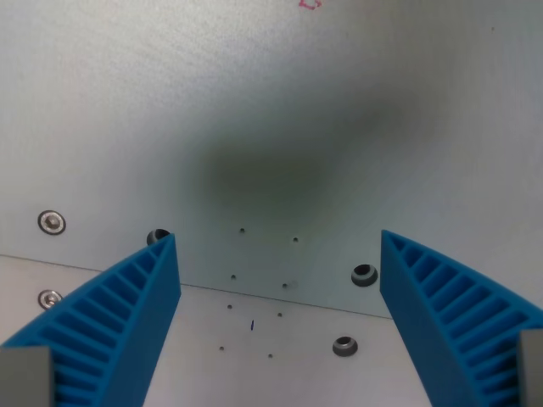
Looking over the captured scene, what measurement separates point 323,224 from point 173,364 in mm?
160

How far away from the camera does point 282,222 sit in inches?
13.35

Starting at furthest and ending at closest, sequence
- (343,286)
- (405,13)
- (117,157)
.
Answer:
(343,286)
(117,157)
(405,13)

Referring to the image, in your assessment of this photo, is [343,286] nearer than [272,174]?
No

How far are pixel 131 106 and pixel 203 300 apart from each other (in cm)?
14.3

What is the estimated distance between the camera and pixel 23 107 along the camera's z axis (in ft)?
1.00

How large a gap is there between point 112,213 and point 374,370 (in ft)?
0.74

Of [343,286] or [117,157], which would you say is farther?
[343,286]

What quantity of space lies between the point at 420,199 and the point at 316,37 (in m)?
0.12

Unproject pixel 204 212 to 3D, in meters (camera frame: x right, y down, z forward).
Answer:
(-0.045, -0.002, 0.335)

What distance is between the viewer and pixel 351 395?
407 millimetres

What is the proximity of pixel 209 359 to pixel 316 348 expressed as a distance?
8.1 cm

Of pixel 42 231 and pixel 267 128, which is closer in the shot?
pixel 267 128

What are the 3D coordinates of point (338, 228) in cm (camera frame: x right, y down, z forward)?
(4.3, 0.9, 34.2)

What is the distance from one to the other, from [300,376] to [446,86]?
0.23 metres

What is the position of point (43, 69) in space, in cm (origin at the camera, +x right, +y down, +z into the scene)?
(-13.0, -8.3, 29.6)

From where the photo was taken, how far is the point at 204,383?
1.307 ft

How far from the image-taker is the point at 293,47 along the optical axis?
291 millimetres

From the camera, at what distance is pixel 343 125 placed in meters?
0.31

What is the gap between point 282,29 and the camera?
28.7 centimetres

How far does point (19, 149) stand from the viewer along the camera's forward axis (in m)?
0.32

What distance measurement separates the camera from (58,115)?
0.31 m

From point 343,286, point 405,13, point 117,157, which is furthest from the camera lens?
point 343,286
